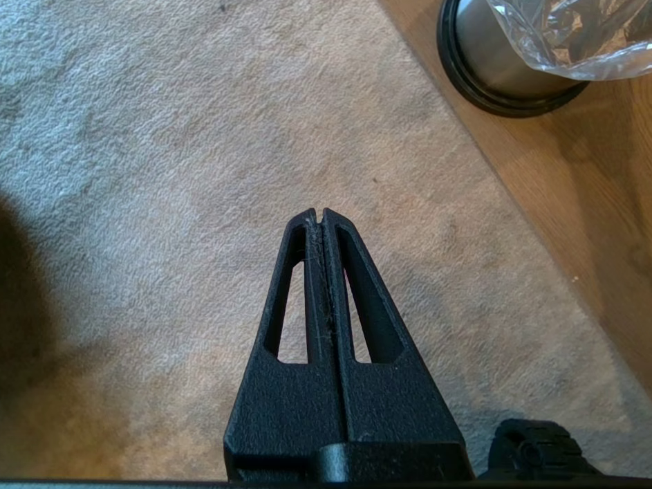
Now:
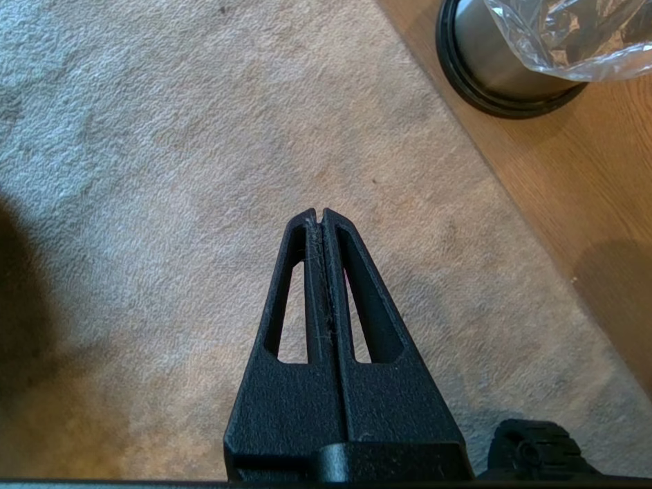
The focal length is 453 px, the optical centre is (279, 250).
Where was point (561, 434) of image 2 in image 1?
[562, 433]
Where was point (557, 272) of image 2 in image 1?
[558, 271]
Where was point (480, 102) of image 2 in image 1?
[481, 100]
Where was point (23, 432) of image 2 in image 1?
[23, 432]
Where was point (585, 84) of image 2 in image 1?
[587, 83]
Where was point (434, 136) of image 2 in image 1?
[435, 135]
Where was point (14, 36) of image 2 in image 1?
[13, 34]
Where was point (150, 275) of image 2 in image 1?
[150, 274]
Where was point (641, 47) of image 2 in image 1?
[644, 45]
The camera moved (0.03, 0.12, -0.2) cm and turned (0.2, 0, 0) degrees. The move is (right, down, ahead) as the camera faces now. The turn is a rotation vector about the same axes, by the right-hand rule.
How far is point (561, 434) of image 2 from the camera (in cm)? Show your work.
Match in image 1: (562, 433)
Lens distortion: small
Without the rotation = (562, 433) rotated by (-0.2, 0, 0) degrees = (562, 435)
Parallax in x = 562 - 561 = 1 px, too small to triangulate
Depth ≈ 56.6 cm
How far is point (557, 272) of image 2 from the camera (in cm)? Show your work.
Match in image 1: (558, 271)
Lens distortion: small
Without the rotation = (558, 271) rotated by (-0.2, 0, 0) degrees = (558, 273)
Parallax in x = 558 - 557 = 1 px, too small to triangulate
Depth ≈ 64.0 cm
